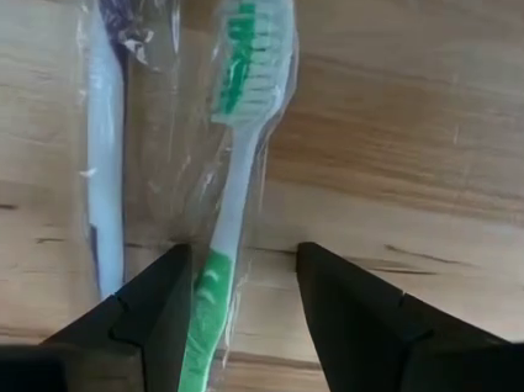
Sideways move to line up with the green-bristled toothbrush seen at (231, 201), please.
left by 0.6 cm
